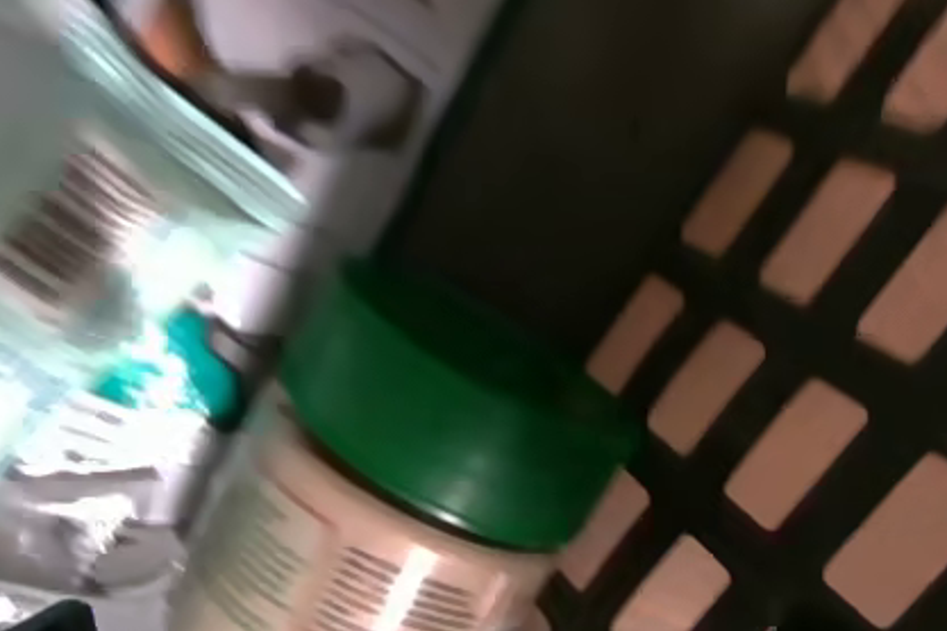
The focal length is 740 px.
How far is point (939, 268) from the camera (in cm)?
11.4
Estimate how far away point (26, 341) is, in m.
0.119
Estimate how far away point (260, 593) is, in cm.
12.5
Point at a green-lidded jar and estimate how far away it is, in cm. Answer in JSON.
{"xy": [375, 539], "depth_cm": 11.7}
